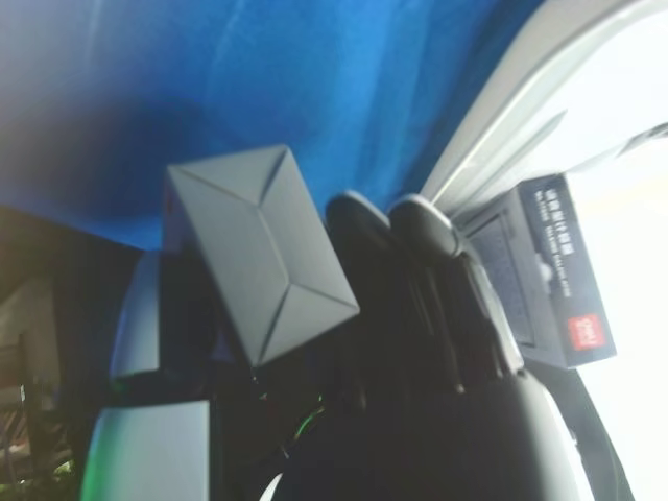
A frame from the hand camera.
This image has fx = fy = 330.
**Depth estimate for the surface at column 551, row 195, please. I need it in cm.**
Around 23.5 centimetres.

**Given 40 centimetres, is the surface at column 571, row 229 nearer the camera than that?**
Yes

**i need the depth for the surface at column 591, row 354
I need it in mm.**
That's 220 millimetres.

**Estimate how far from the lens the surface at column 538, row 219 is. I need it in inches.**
It's roughly 9.2 inches from the lens.

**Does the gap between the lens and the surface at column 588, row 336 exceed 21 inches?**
No

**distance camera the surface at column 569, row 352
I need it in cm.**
Somewhere near 22.1 centimetres.

